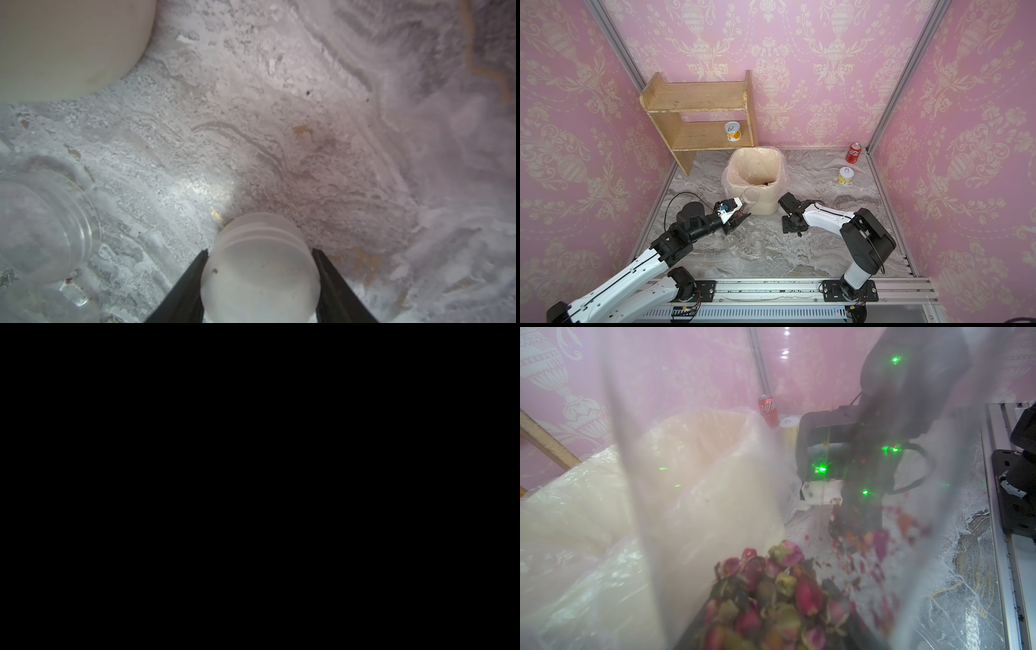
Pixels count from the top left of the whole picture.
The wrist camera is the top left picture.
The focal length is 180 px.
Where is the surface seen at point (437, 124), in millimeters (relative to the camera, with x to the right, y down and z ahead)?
(75, -13, 76)

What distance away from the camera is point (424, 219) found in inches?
3.37

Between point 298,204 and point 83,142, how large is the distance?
126mm

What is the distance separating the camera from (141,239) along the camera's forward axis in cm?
11.5

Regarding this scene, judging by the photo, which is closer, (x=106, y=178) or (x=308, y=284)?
(x=308, y=284)

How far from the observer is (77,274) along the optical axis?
5.18 inches

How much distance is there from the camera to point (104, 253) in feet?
0.403

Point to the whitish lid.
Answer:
(260,274)

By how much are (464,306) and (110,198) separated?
204 millimetres

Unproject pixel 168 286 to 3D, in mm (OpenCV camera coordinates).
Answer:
(-60, 80, 121)

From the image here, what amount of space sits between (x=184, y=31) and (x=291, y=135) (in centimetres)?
6.5

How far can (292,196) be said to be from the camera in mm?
93

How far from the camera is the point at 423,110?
7.5cm

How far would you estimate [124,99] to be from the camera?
9.4cm

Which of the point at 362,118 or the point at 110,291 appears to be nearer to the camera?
the point at 362,118

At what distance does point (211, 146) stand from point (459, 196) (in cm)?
11.7

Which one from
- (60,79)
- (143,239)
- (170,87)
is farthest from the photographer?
(143,239)

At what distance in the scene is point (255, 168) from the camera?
9.2 centimetres
